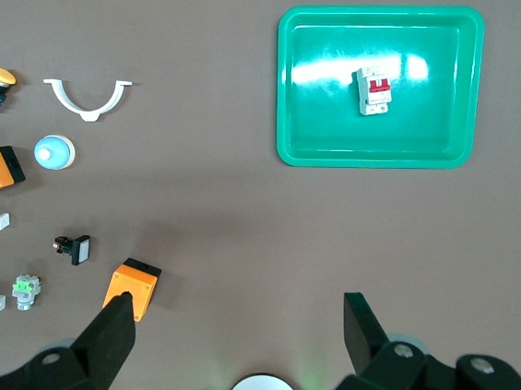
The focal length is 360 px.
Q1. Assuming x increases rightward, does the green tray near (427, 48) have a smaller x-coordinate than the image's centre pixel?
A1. no

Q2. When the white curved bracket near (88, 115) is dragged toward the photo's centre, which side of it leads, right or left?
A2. right

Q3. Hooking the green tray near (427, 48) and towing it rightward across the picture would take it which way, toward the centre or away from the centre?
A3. away from the centre

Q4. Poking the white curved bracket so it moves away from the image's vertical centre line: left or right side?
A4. right

